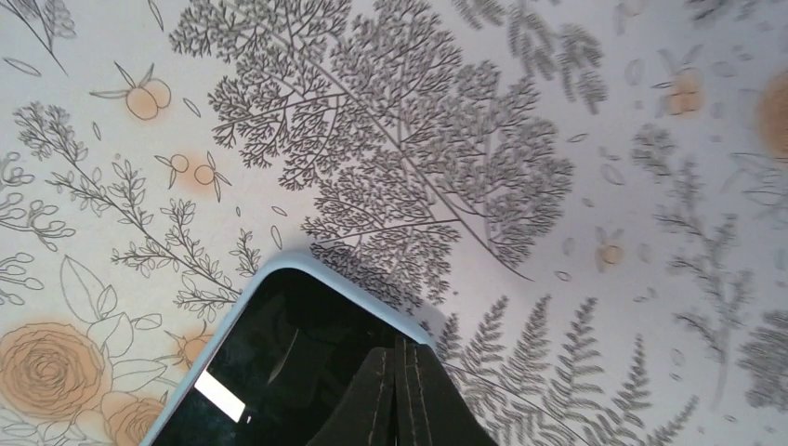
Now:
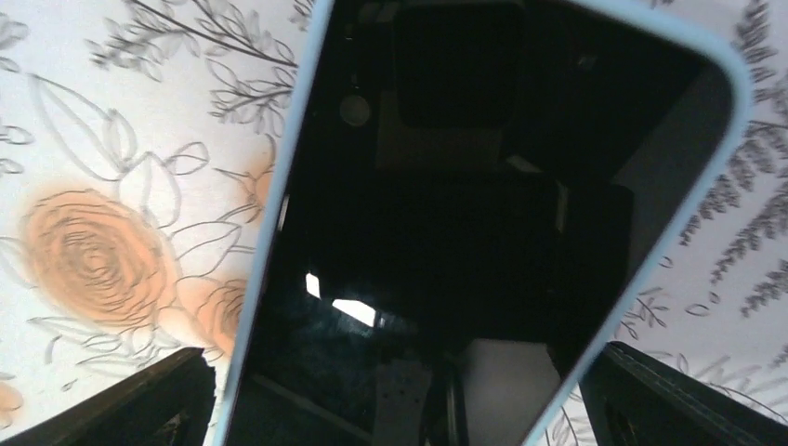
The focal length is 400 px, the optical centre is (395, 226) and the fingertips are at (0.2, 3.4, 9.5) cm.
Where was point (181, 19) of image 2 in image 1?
[174, 252]
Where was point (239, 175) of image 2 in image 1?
[178, 337]
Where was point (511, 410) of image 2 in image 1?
out of view
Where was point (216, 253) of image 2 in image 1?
[143, 379]
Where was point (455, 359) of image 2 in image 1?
out of view
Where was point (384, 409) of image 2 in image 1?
out of view
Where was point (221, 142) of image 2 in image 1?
[173, 317]
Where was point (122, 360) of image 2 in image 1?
[30, 445]
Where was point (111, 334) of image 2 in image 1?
[32, 423]
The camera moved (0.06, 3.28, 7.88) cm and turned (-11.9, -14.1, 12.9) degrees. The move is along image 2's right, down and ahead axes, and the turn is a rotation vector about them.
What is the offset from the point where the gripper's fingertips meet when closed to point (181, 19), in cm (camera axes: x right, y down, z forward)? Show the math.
Match in image 1: (174, 252)
Lens distortion: small
Without the rotation = (174, 252) rotated by (11.9, 14.1, -12.9) degrees = (290, 204)
Disparity in y = 204 - 19 = 185 px
Pixels from centre = 204 - 226 = -22 px
Depth = (focal length · move down - pixels from centre · move ahead) / disparity = (400 · 3.28 - (-22) · 7.88) / 185 = (1312 - (-173.36)) / 185 = 1485.36 / 185 = 8.0 cm
Right of the camera = (x - centre x) · depth / focal length = (181 - 395) · 8.0 / 400 = -4.3 cm
Down from the camera = (y - centre y) · depth / focal length = (19 - 226) · 8.0 / 400 = -4.1 cm
Offset = (right, down, depth) - fingertips = (-4.3, -4.1, 8.0) - (0.2, 3.4, 9.5) = (-4.5, -7.5, -1.5) cm
If I closed now, would that point be between the fingertips? no
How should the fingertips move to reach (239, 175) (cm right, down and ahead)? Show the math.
Match in image 1: (178, 337)
Lens distortion: small
Without the rotation = (178, 337) rotated by (11.9, 14.1, -12.9) degrees = (315, 275)
Disparity in y = 275 - 175 = 100 px
Pixels from centre = 275 - 226 = 49 px
Depth = (focal length · move down - pixels from centre · move ahead) / disparity = (400 · 3.28 - 49 · 7.88) / 100 = (1312 - 386.12) / 100 = 925.88 / 100 = 9.3 cm
Right of the camera = (x - centre x) · depth / focal length = (239 - 395) · 9.3 / 400 = -3.6 cm
Down from the camera = (y - centre y) · depth / focal length = (175 - 226) · 9.3 / 400 = -1.2 cm
Offset = (right, down, depth) - fingertips = (-3.6, -1.2, 9.3) - (0.2, 3.4, 9.5) = (-3.8, -4.6, -0.2) cm
If I closed now, would that point be between the fingertips? no
